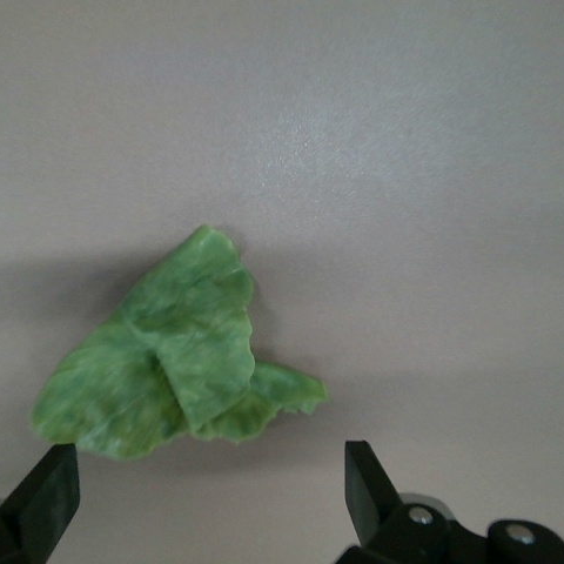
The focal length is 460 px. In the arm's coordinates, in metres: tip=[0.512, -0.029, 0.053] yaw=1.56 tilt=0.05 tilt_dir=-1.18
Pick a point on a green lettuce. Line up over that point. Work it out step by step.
Green lettuce: pixel (167, 369)
Spot straight below the gripper: (223, 395)
Error right in the picture ~ -0.026 m
Error up in the picture ~ 0.013 m
Picture right, in the arm's axes = (cos(yaw), sin(yaw)) = (cos(1.56), sin(1.56)) = (0.011, 1.000)
Picture up, in the arm's axes = (-sin(yaw), cos(yaw)) = (-1.000, 0.011)
Move = error right * picture right + error up * picture up = -0.026 * (0.011, 1.000) + 0.013 * (-1.000, 0.011) = (-0.013, -0.026) m
Target = tip + move = (0.512, -0.029) + (-0.013, -0.026) = (0.499, -0.055) m
Length of the move = sqrt((-0.013)**2 + (-0.026)**2) = 0.029 m
Lined up already (within 0.02 m)? 0.029 >= 0.02, so no
